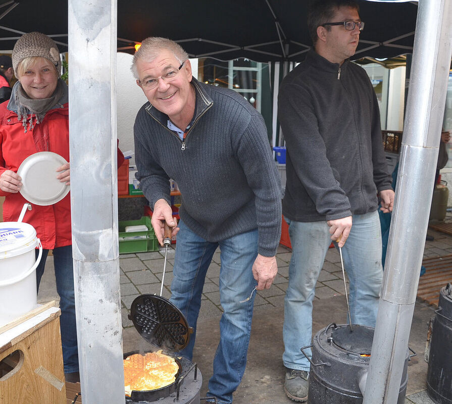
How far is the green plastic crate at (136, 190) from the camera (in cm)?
566.4
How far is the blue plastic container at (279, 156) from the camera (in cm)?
615.2
